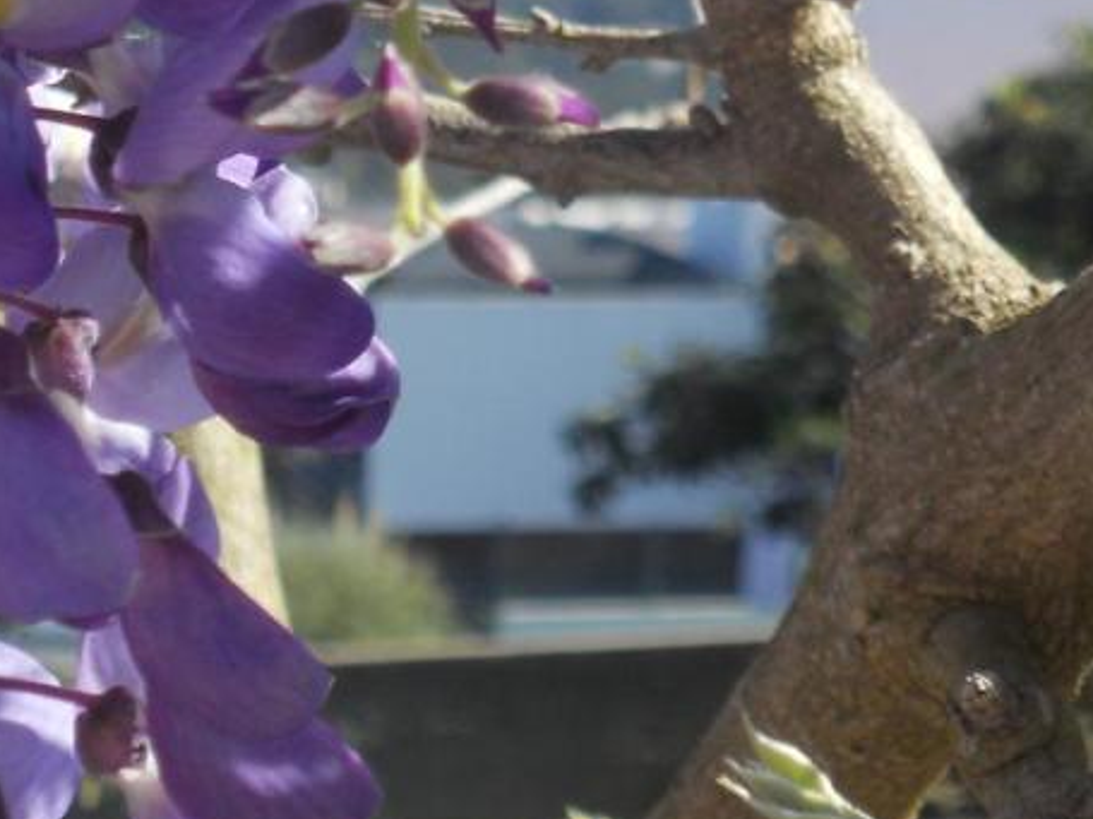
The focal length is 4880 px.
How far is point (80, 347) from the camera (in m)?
0.579
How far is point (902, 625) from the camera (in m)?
0.606
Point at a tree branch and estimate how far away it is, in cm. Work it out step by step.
Pixel: (568, 150)
Edges: (263, 121), (745, 166)
Apparent size = √((745 - 263)² + (166 - 121)²) = 484 px
Actual size ≈ 6.3 cm
Depth = focal length × actual size / apparent size = 4880 × 6.3 / 484 = 63.5 cm
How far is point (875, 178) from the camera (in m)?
0.620
